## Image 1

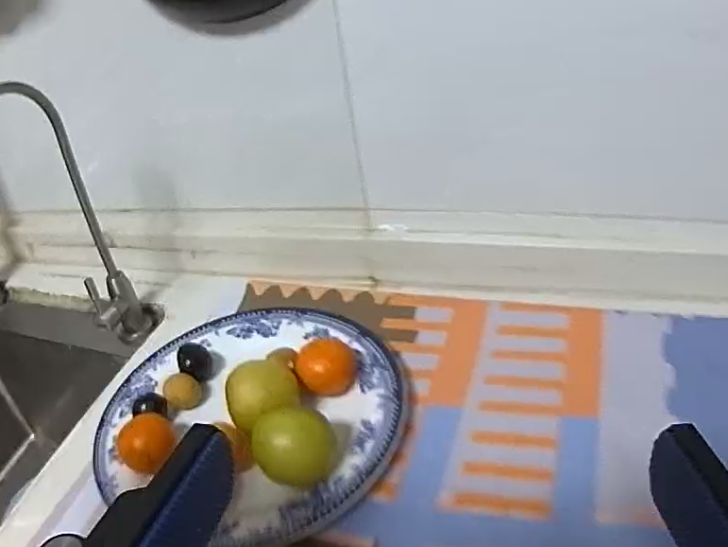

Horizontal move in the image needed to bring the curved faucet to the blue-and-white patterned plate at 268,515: right.
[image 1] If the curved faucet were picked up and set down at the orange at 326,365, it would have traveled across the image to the right.
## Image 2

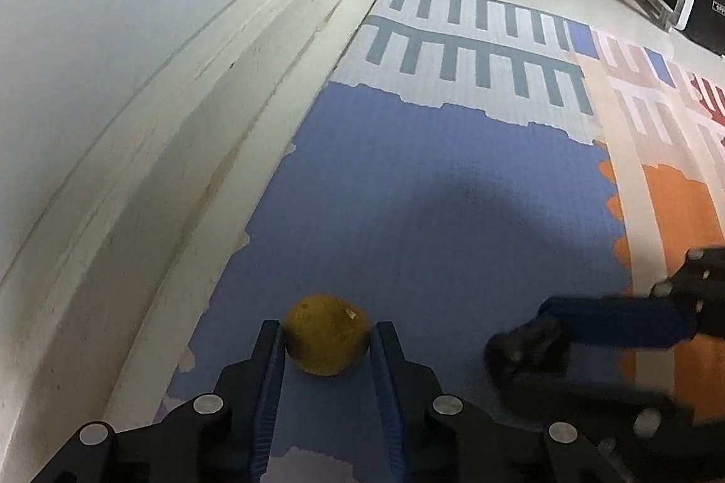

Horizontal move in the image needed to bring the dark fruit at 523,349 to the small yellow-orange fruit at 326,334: left.
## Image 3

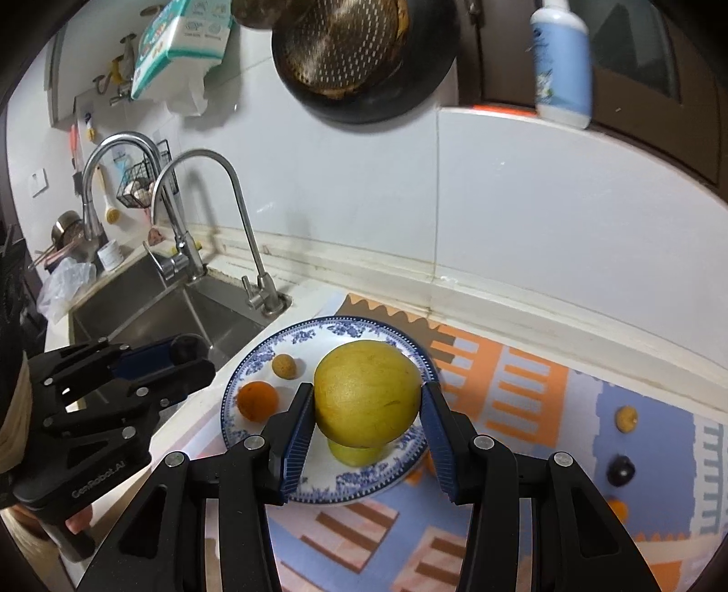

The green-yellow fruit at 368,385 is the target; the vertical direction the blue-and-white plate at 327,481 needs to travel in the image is up.
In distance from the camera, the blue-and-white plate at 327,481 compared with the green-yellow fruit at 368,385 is farther.
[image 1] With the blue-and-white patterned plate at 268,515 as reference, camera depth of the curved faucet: farther.
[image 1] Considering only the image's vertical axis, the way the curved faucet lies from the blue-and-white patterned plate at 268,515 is up.
